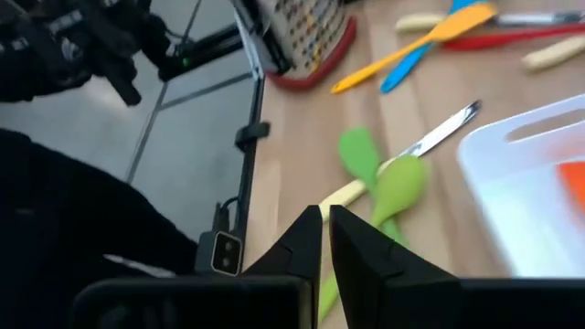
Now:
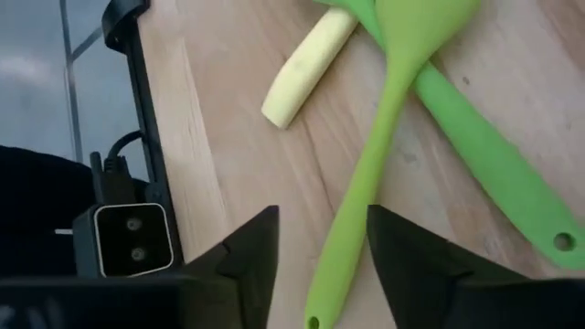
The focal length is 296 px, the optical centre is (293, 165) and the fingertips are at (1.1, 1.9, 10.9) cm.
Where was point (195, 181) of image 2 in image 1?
[261, 235]
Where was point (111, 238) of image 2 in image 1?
[218, 250]
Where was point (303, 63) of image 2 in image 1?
[338, 199]
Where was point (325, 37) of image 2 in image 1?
[352, 190]
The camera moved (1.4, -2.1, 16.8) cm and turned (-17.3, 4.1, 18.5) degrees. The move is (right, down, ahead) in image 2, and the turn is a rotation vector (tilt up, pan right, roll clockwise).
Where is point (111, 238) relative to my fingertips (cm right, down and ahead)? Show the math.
In image 1: (218, 250)
Lens distortion: small
Without the rotation = (218, 250) rotated by (17.3, -4.1, -18.5) degrees = (216, 182)
Disparity in x = 216 - 111 = 105 px
Pixels from centre = 216 - 293 = -77 px
Depth = (focal length * move right - pixels from centre * move ahead) / disparity = (296 * 1.4 - (-77) * 16.8) / 105 = (414.4 - (-1293.6)) / 105 = 1708 / 105 = 16.3 cm
Right of the camera = (x - centre x) * depth / focal length = (111 - 293) * 16.3 / 296 = -10.0 cm
Down from the camera = (y - centre y) * depth / focal length = (238 - 165) * 16.3 / 296 = 4.0 cm
Offset = (right, down, depth) - fingertips = (-10.0, 4.0, 16.3) - (1.1, 1.9, 10.9) = (-11.1, 2.1, 5.4) cm
If I closed now, would that point be between the fingertips? no
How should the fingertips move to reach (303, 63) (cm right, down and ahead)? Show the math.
In image 1: (338, 199)
Lens distortion: small
Without the rotation = (338, 199) rotated by (17.3, -4.1, -18.5) degrees = (311, 98)
Disparity in y = 98 - 63 = 35 px
Pixels from centre = 98 - 165 = -67 px
Depth = (focal length * move down - pixels from centre * move ahead) / disparity = (296 * (-2.1) - (-67) * 16.8) / 35 = (-621.6 - (-1125.6)) / 35 = 504 / 35 = 14.4 cm
Right of the camera = (x - centre x) * depth / focal length = (303 - 293) * 14.4 / 296 = 0.5 cm
Down from the camera = (y - centre y) * depth / focal length = (63 - 165) * 14.4 / 296 = -5.0 cm
Offset = (right, down, depth) - fingertips = (0.5, -5.0, 14.4) - (1.1, 1.9, 10.9) = (-0.6, -6.9, 3.5) cm
If I closed now, would that point be between the fingertips? no
